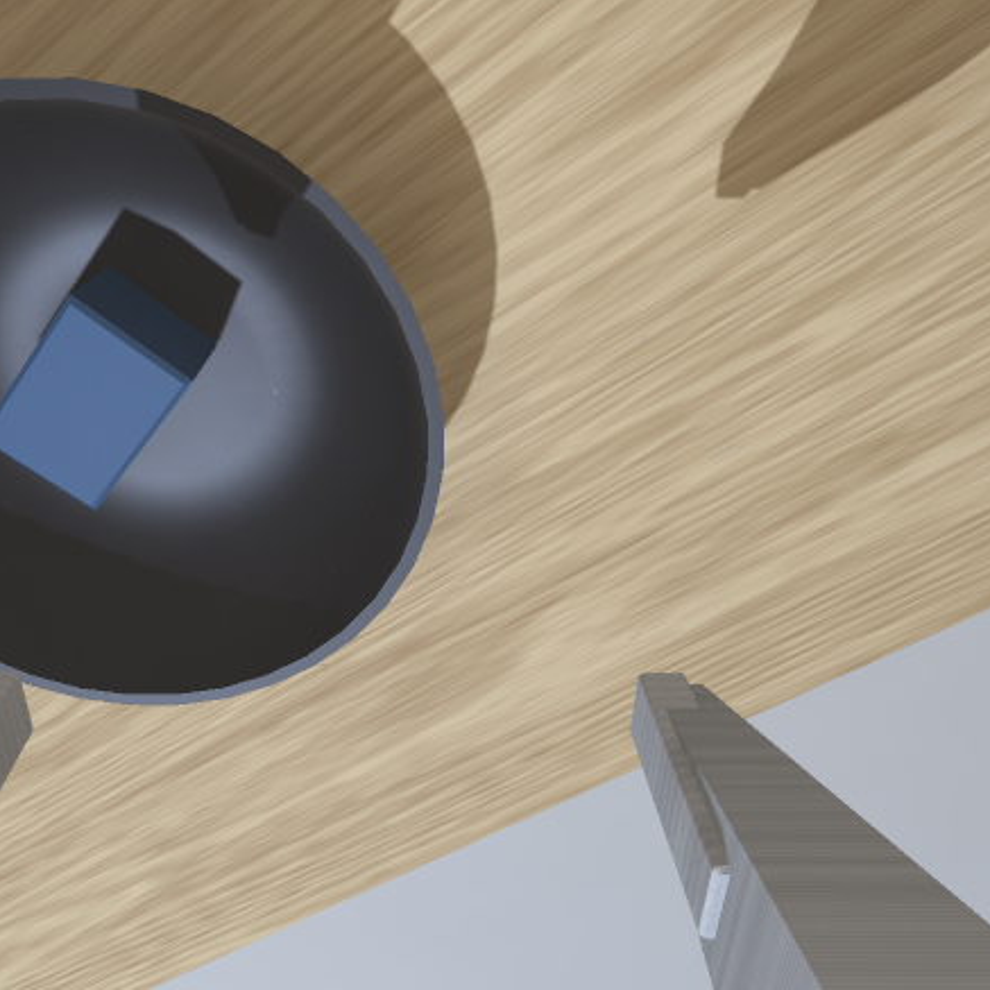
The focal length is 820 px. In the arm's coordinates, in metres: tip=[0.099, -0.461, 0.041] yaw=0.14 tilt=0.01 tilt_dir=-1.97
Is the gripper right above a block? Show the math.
Block: at (96, 386)
Where the gripper would land: (361, 445)
Gap right in the picture ≈ -0.050 m
Gap up in the picture ≈ 0.020 m
Picture right, in the arm's axes = (cos(yaw), sin(yaw)) = (cos(0.14), sin(0.14)) = (0.990, 0.140)
Picture up, in the arm's axes = (-sin(yaw), cos(yaw)) = (-0.140, 0.990)
Move = gap right × picture right + gap up × picture up = -0.050 × (0.990, 0.140) + 0.020 × (-0.140, 0.990) = (-0.052, 0.013) m
New position = tip + move = (0.099, -0.461) + (-0.052, 0.013) = (0.047, -0.448) m
Distance to move = √((-0.052)² + 0.013²) = 0.054 m
Lined up (within 0.02 m)? 0.054 ≥ 0.02, so no
